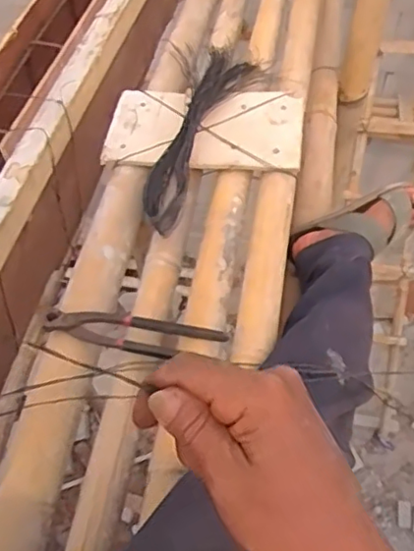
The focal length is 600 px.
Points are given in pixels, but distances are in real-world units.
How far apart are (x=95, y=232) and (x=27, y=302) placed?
0.21 metres

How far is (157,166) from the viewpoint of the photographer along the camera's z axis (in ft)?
2.94

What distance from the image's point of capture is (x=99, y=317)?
29.83 inches

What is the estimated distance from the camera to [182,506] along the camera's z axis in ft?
1.77

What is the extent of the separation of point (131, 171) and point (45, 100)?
171 millimetres

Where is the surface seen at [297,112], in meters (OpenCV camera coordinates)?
(0.146, -0.265, 0.939)

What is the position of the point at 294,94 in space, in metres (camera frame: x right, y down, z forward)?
(0.146, -0.303, 0.967)

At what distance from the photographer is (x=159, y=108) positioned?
0.98 m

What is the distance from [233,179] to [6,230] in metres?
0.33

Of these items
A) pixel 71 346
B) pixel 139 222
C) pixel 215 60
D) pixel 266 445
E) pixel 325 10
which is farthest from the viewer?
pixel 325 10

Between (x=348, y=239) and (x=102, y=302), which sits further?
(x=348, y=239)

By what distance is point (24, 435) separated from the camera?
2.250 ft

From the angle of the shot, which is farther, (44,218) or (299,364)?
(44,218)

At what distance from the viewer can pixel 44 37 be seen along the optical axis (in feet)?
3.48

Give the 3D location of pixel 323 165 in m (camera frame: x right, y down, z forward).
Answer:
(0.217, -0.208, 1.098)

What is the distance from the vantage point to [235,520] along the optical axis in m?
0.27

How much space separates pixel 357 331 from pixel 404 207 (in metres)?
0.29

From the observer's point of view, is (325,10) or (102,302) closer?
(102,302)

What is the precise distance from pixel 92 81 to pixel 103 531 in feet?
2.19

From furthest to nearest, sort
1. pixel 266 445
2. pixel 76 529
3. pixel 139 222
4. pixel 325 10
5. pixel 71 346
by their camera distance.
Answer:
pixel 325 10 → pixel 139 222 → pixel 71 346 → pixel 76 529 → pixel 266 445

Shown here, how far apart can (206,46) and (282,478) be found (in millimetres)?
967

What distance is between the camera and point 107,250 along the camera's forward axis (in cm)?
83.3

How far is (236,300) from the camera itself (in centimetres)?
78.3
